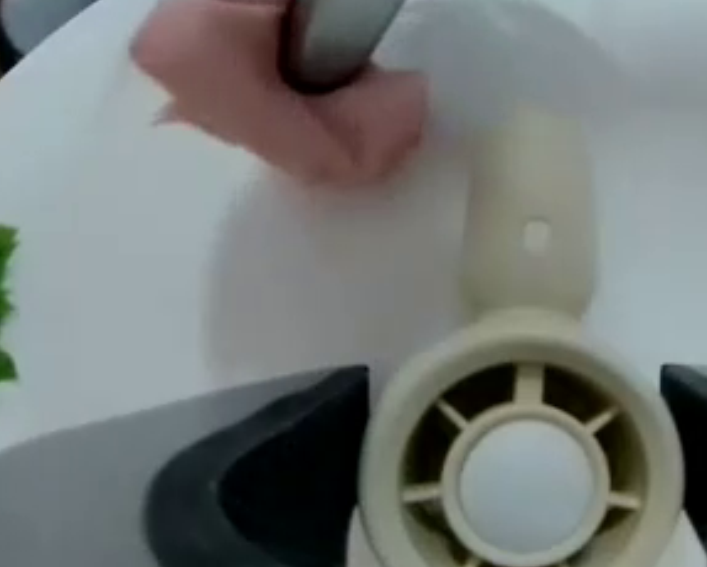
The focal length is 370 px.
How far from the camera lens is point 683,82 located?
0.340ft

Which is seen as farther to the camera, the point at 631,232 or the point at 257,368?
the point at 257,368

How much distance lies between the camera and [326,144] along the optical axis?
0.389 ft

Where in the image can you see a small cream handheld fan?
[518, 481]

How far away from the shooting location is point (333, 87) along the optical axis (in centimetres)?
11.1

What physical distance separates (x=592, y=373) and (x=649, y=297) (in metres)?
0.050

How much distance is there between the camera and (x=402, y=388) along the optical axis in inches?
3.51

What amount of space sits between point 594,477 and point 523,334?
3.9 centimetres

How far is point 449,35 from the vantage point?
0.147 meters

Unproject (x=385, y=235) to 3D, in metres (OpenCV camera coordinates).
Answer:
(0.011, -0.017, 0.133)

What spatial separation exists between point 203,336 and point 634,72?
0.695ft

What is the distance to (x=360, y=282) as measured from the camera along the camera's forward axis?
0.433ft

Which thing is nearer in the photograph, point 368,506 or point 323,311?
point 368,506

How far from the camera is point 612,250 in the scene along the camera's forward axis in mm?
105

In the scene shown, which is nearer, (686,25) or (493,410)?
(493,410)

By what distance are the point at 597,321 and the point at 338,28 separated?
122mm

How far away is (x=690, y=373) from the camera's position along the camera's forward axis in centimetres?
7.2

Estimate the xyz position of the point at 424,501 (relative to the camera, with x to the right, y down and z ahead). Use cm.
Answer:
(1.3, 5.1, 8.4)
